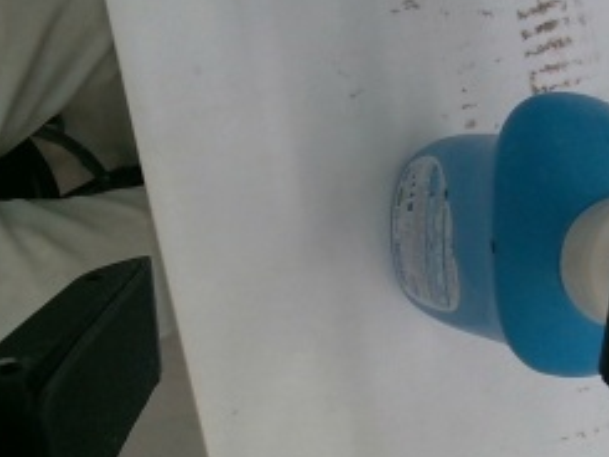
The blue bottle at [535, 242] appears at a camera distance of 138 mm.
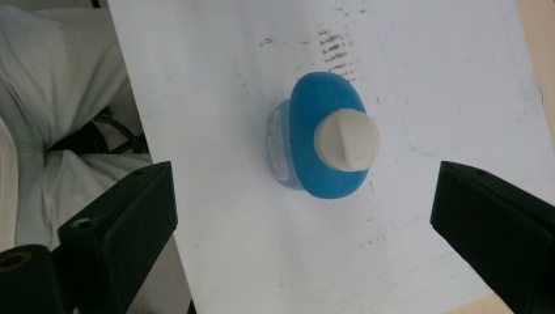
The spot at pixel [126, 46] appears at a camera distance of 314 mm.
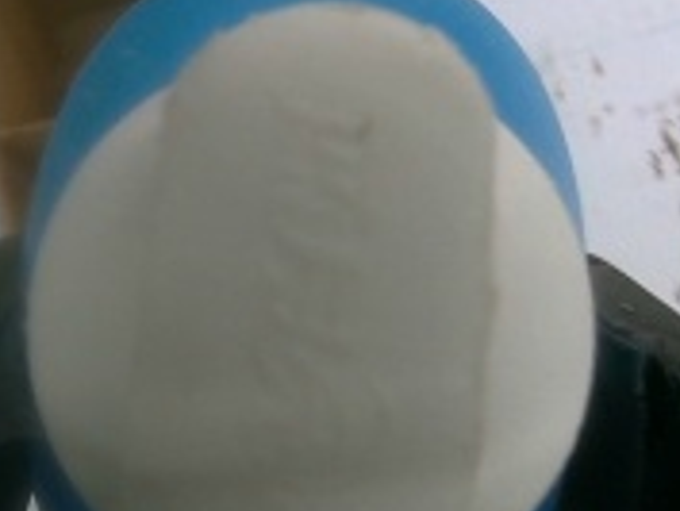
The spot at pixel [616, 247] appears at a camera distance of 462 mm.
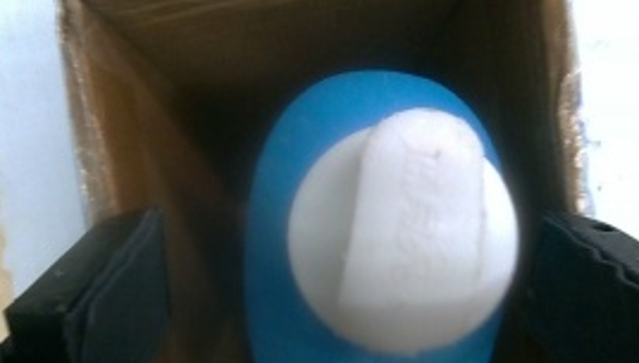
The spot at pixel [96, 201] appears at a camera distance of 97 mm.
